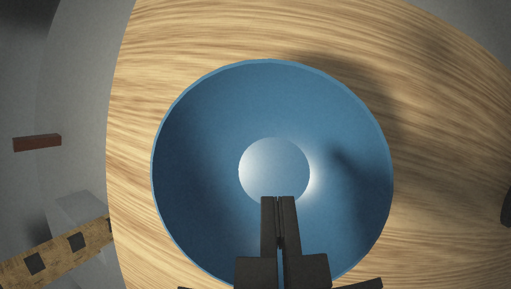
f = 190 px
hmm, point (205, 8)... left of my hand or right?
Easy: left.
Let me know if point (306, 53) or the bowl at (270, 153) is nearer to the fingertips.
Pretty sure it's the bowl at (270, 153).
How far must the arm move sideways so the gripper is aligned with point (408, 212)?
Best guess: 175 millimetres right.
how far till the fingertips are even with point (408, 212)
27 millimetres in the pointing direction.
